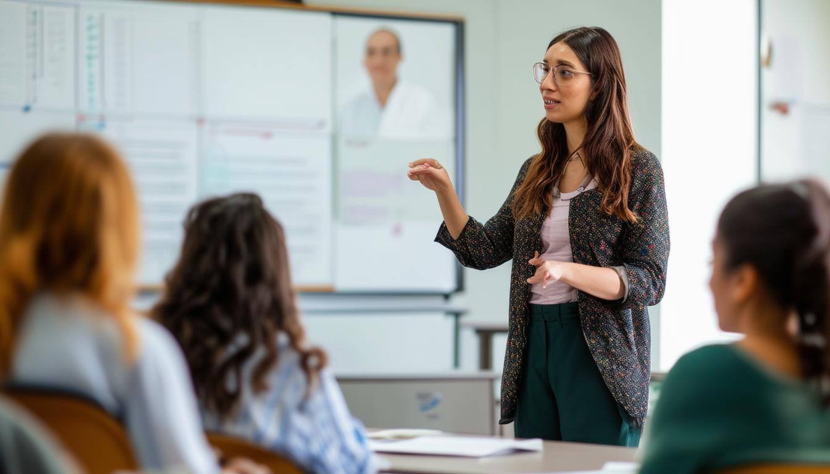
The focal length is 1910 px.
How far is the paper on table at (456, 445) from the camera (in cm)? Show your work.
Edge pixels: (370, 442), (541, 450)
True size ≈ 37.1 cm
Size in pixels = √((541 - 370)² + (450 - 442)²) = 171 px
Distance = focal length · true size / size in pixels = 1910 · 37.1 / 171 = 414.4 cm
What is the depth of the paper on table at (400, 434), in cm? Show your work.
Edge pixels: (366, 434), (440, 434)
True size ≈ 16.8 cm
Size in pixels = 440 - 366 = 74 px
Distance = focal length · true size / size in pixels = 1910 · 16.8 / 74 = 433.6 cm
